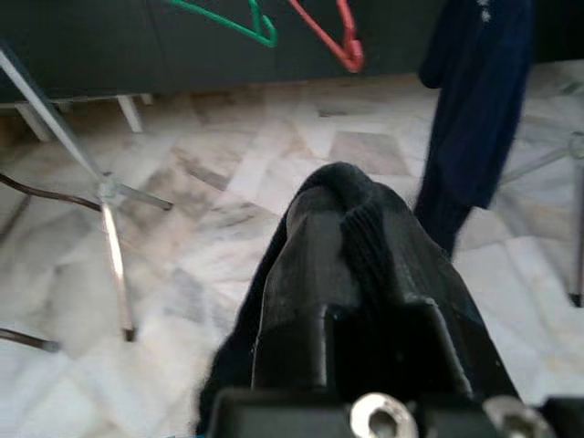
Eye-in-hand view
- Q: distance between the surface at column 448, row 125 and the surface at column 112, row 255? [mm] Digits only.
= 745
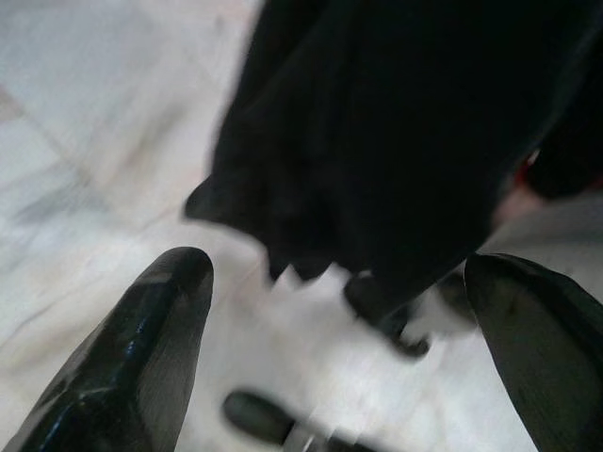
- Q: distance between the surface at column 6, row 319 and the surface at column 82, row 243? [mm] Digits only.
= 144
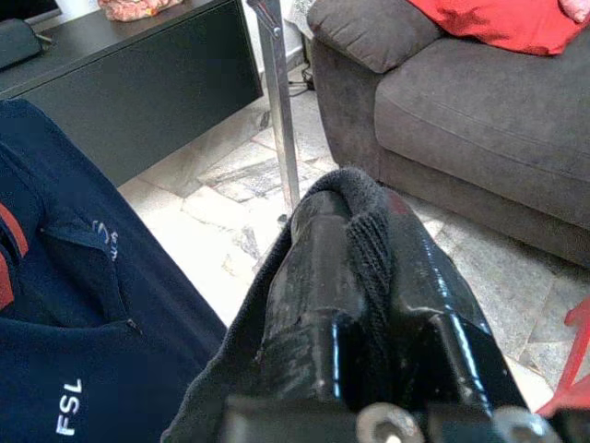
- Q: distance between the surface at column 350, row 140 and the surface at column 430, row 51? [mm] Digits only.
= 287
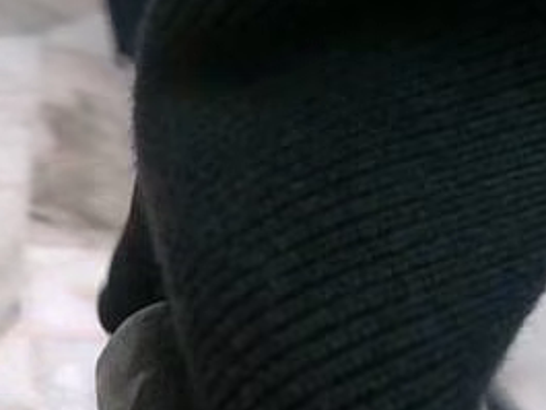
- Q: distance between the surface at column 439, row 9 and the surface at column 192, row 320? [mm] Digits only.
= 29
